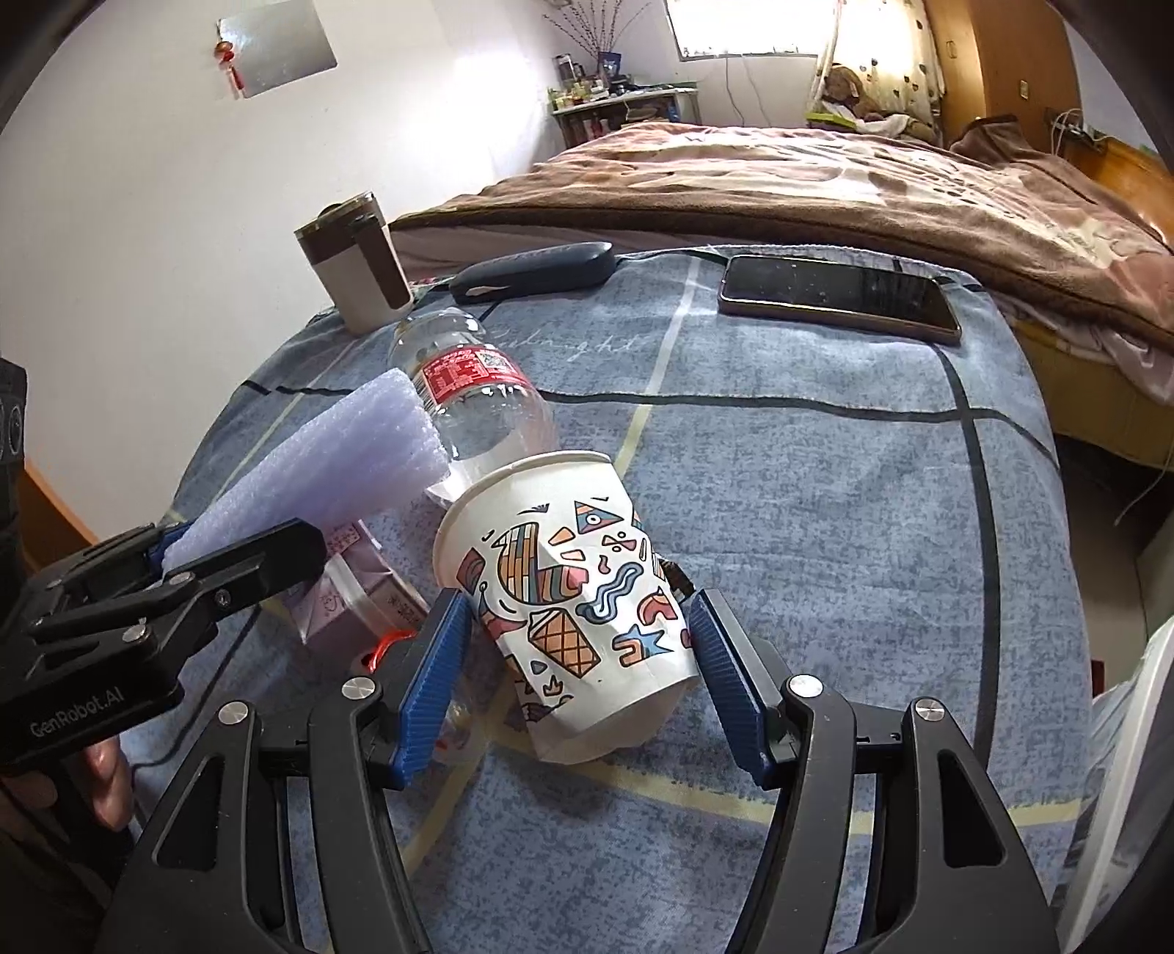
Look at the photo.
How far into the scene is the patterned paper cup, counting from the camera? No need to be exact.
4 inches
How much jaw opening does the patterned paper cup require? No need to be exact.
2 inches
